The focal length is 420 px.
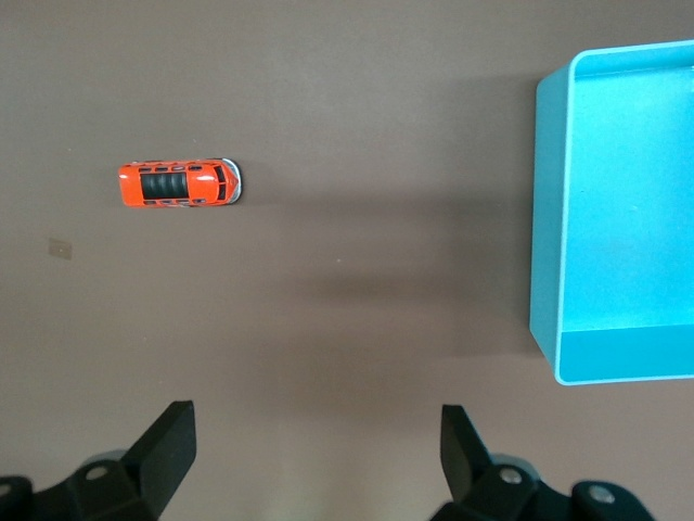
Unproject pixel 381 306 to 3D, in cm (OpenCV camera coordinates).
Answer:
(3.9, 5.6, 52.8)

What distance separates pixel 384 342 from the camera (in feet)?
1.772

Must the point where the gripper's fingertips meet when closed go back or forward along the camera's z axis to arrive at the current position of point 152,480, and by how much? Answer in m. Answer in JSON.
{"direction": "back", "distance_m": 0.046}

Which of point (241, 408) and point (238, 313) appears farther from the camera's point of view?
point (241, 408)

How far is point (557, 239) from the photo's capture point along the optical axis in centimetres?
41.4

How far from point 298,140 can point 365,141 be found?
77 mm

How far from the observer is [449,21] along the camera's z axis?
44.0 cm

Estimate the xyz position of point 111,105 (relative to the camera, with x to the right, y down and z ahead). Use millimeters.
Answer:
(-273, -179, 475)

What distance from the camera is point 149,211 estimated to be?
506 millimetres

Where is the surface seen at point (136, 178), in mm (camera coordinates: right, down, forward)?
(-224, -88, 436)

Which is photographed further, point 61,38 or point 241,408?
point 241,408

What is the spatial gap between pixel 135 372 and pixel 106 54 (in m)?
0.394

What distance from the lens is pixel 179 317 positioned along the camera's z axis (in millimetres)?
541

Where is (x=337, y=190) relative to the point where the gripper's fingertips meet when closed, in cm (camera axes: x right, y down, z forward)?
(-0.3, -14.4, 32.8)

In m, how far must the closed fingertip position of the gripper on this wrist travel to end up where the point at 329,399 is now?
0.421

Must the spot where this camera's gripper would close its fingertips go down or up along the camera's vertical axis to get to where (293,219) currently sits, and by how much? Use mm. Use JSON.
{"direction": "up", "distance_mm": 110}

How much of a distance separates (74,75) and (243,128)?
198mm

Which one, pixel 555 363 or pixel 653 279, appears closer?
pixel 555 363

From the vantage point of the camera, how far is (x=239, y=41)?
453 millimetres

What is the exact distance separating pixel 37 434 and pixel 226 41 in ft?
1.960

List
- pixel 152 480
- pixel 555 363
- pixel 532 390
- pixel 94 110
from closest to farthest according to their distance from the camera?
pixel 152 480, pixel 555 363, pixel 94 110, pixel 532 390

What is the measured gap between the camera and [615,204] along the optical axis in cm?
48.2

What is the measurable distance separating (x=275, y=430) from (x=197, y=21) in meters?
0.514

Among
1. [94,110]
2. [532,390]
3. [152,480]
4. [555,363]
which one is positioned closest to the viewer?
[152,480]

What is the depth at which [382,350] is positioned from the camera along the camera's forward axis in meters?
0.543

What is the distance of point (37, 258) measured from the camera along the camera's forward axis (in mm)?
527

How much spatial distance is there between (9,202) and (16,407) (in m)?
0.293
